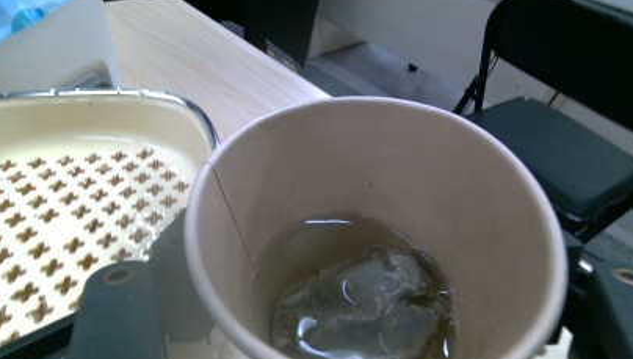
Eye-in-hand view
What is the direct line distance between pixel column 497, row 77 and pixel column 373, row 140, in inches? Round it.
55 in.
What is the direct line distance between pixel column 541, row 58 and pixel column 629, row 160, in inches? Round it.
17 in.
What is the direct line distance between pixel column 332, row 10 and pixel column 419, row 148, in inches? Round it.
72 in.
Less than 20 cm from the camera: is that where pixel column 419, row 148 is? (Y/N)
Y.
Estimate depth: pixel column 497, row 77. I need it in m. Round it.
1.28 m.
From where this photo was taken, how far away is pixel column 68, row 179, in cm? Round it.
17 cm.
